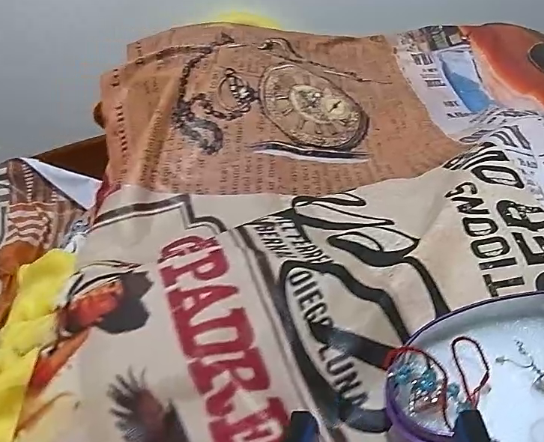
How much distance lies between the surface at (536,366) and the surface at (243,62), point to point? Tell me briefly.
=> About 436 mm apart.
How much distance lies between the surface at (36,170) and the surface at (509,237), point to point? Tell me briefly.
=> About 777 mm apart.
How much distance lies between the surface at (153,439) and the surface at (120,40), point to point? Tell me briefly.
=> About 1299 mm apart.
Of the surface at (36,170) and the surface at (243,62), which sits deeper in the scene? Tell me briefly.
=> My answer is the surface at (36,170).
